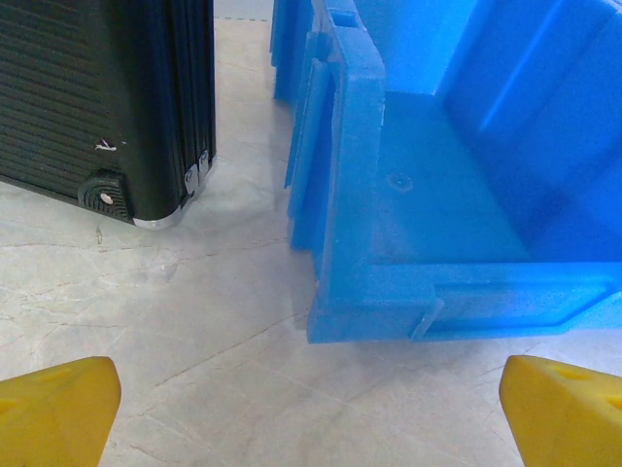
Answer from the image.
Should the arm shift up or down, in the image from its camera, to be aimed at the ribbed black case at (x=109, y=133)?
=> Up
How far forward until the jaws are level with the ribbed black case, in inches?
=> 2.7 inches
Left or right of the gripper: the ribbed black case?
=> Left
